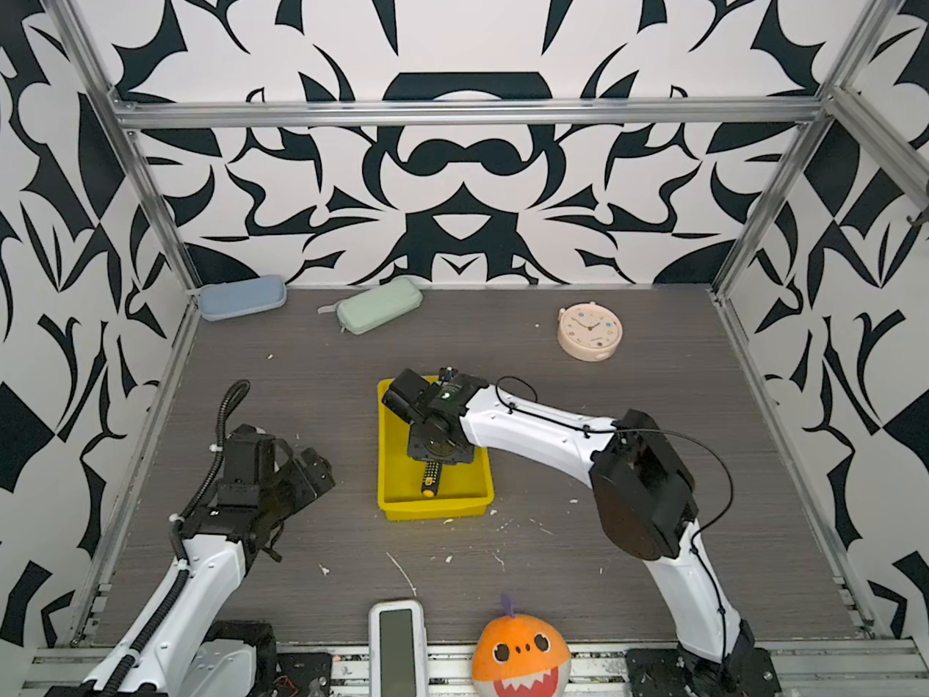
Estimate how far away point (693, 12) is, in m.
0.849
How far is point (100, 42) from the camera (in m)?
0.883
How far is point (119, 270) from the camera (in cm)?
100.3
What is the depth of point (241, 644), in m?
0.638
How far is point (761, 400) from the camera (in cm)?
109.7
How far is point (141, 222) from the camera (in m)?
1.090
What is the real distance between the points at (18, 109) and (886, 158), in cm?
121.5
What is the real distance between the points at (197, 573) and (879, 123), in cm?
109.4
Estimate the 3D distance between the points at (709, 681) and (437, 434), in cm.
42.7
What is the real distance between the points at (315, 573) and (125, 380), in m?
0.508
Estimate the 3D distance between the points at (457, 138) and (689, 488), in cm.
71.9
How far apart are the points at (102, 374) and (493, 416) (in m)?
0.712
